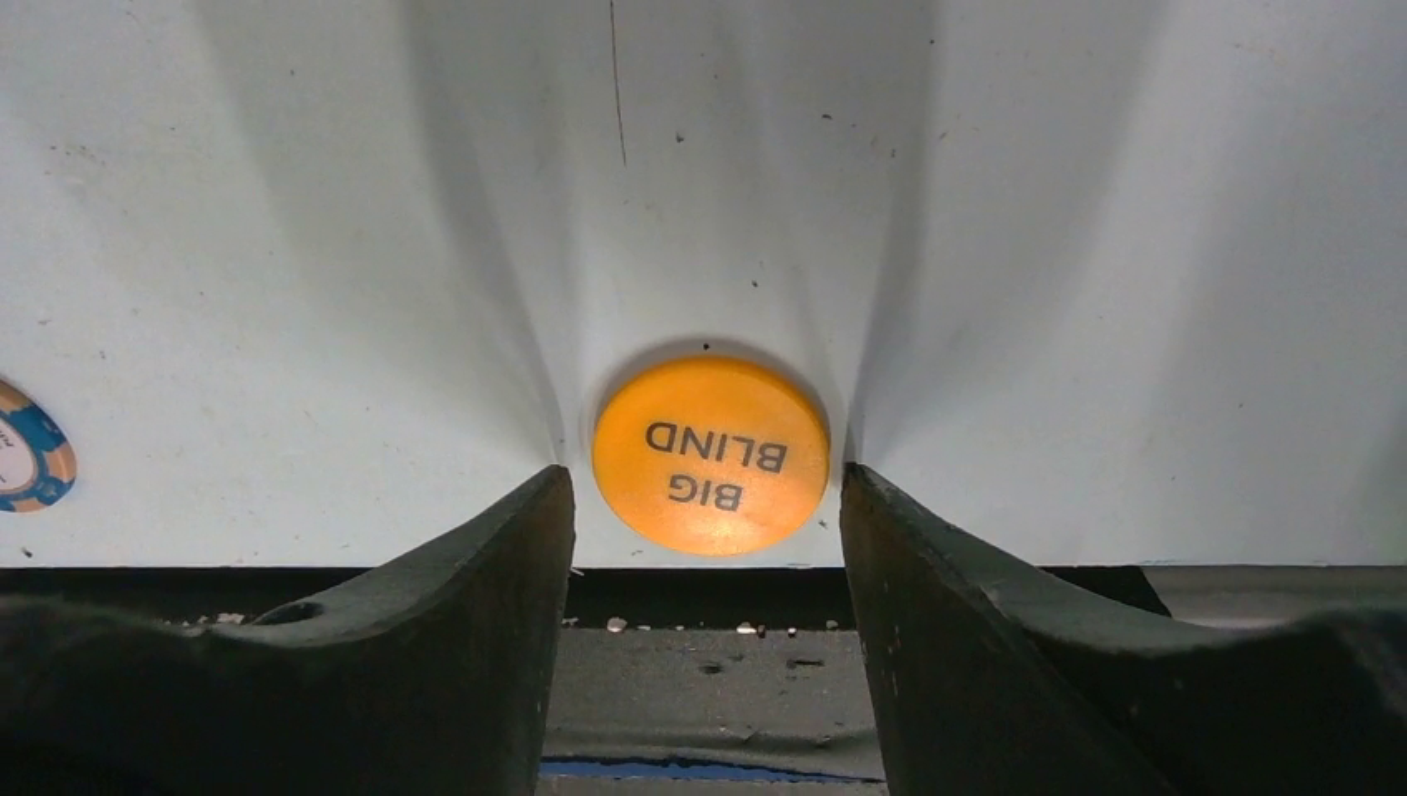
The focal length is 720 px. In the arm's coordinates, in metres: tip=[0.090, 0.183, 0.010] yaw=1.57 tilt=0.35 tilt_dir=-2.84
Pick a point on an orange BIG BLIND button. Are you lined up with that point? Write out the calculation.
Orange BIG BLIND button: at (710, 451)
Where the gripper would land: (706, 483)
Error right in the picture ≈ 0.001 m
Error up in the picture ≈ 0.012 m
Picture right, in the arm's axes = (cos(yaw), sin(yaw)) = (cos(1.57), sin(1.57)) = (0.001, 1.000)
Picture up, in the arm's axes = (-sin(yaw), cos(yaw)) = (-1.000, 0.001)
Move = error right × picture right + error up × picture up = 0.001 × (0.001, 1.000) + 0.012 × (-1.000, 0.001) = (-0.012, 0.001) m
Target = tip + move = (0.090, 0.183) + (-0.012, 0.001) = (0.078, 0.184) m
Length of the move = √((-0.012)² + 0.001²) = 0.012 m
Lined up (within 0.02 m)? 0.012 < 0.02, so yes
